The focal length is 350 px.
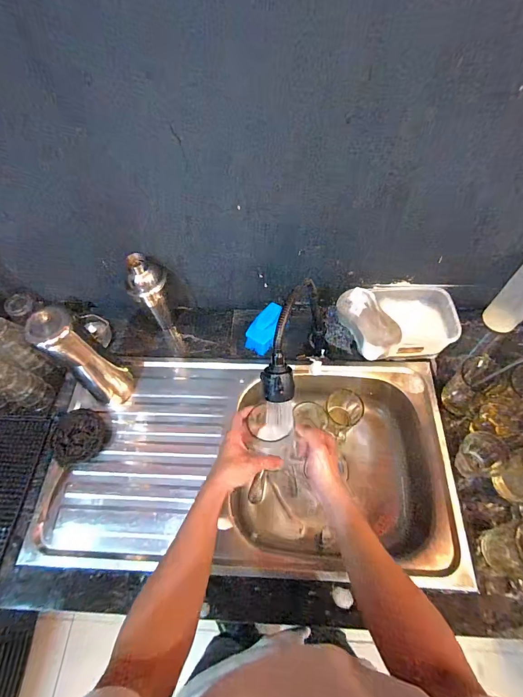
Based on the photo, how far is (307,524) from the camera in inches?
28.06

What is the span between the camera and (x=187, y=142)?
657 mm

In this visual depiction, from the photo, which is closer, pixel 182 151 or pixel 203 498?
pixel 203 498

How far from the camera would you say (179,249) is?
2.498 ft

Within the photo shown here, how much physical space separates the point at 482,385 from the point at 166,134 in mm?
750

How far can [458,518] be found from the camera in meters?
0.599

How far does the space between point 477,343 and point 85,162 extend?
0.915 meters

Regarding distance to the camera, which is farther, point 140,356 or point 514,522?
point 140,356

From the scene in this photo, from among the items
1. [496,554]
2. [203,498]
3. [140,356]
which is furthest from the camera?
[140,356]

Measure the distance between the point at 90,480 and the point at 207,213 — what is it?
0.558 meters

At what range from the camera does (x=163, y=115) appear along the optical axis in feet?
2.063

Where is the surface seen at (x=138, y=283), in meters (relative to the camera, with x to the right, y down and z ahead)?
(-0.244, -0.129, 0.702)

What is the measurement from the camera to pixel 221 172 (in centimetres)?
67.6

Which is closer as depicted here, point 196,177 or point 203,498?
point 203,498

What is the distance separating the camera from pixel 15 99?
0.583 metres

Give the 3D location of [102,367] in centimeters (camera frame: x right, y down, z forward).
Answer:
(-29.4, 3.6, 65.8)

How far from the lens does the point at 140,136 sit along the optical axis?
25.57 inches

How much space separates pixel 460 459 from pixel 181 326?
62.4cm

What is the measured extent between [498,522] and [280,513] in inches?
15.27

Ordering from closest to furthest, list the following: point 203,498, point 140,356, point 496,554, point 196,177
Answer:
point 203,498 → point 496,554 → point 196,177 → point 140,356

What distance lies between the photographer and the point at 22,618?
108.8cm

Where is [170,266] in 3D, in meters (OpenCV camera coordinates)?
(-0.203, -0.183, 0.790)

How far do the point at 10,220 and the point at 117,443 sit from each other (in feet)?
1.599
